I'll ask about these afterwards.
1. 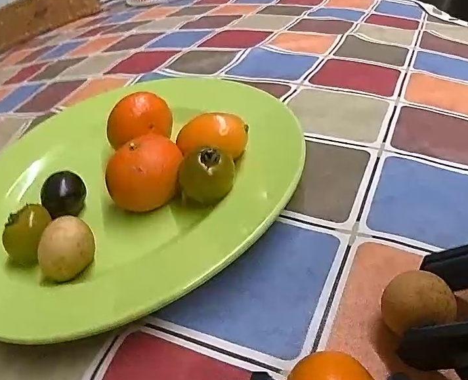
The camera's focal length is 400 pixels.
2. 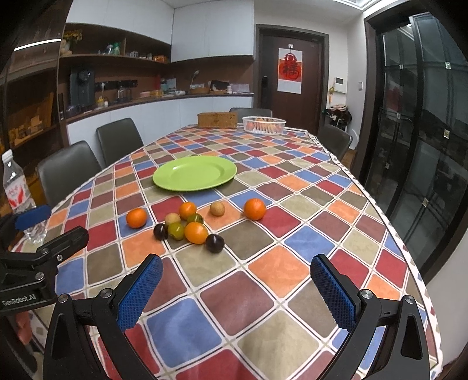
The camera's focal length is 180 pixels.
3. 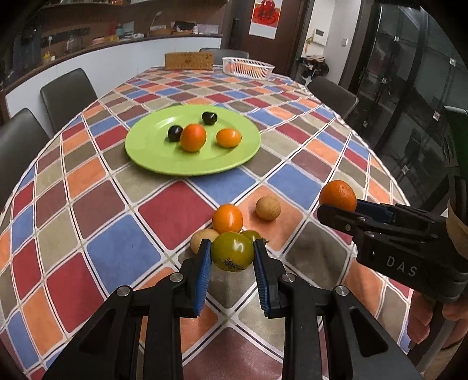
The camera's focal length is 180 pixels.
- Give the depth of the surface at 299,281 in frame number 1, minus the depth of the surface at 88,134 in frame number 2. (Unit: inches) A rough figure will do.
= -25
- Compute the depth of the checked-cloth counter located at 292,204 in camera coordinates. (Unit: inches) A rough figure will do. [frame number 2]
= 14
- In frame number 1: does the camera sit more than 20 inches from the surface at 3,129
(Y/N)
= N
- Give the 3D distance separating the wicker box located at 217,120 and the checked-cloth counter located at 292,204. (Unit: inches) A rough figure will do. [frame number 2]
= 35
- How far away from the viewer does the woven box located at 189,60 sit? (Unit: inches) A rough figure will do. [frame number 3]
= 27
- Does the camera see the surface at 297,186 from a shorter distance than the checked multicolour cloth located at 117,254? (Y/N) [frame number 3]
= N
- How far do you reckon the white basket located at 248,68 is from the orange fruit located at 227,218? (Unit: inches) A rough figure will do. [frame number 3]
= 32
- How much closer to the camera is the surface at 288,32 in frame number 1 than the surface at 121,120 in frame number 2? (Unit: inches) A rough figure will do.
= 23
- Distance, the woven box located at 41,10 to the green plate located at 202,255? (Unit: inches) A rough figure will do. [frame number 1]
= 33
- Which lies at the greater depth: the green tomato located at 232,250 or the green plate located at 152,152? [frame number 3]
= green plate
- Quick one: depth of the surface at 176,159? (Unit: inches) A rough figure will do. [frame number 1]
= 8
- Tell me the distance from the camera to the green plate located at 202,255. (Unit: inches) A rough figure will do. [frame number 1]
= 6
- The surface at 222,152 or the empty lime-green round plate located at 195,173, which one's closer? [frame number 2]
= empty lime-green round plate located at 195,173
